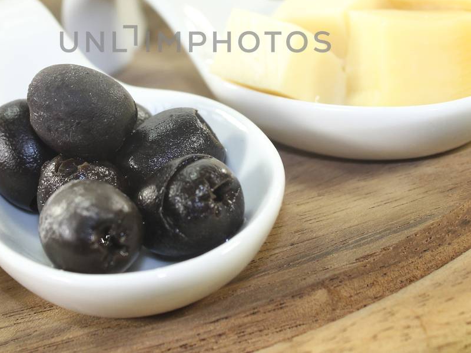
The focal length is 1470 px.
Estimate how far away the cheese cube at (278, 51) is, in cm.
28.3
